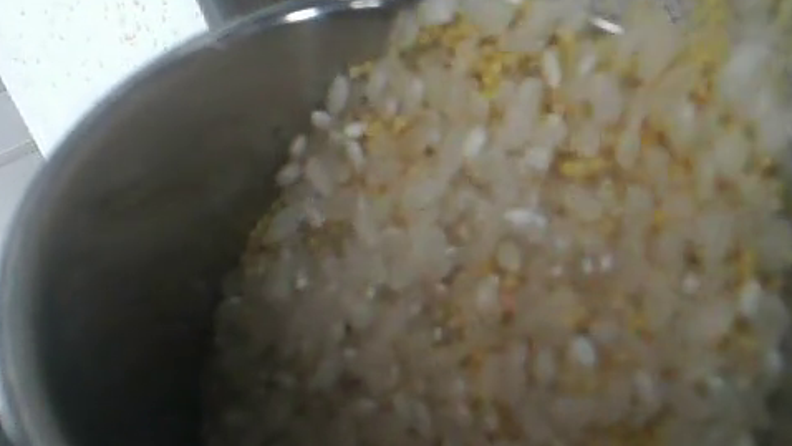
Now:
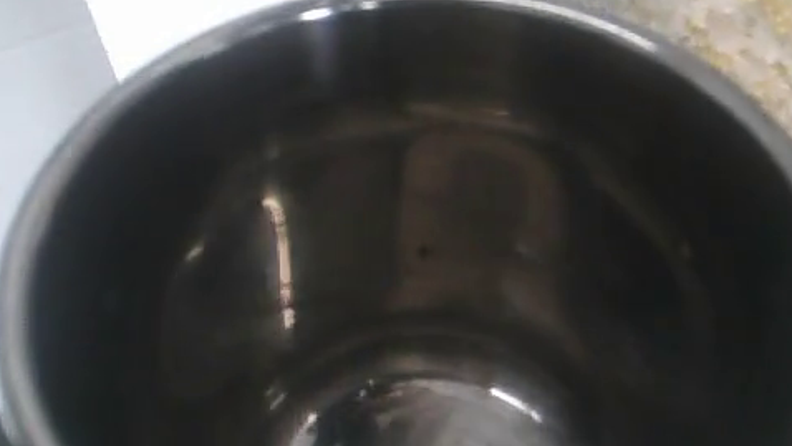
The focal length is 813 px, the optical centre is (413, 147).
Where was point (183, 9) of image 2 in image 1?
hidden
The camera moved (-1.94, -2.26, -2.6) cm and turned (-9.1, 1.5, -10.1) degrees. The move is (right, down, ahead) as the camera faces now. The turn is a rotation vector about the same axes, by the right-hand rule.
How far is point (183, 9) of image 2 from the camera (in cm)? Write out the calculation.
Match in image 1: hidden, so can't triangulate
Depth by eye ~ 35.6 cm
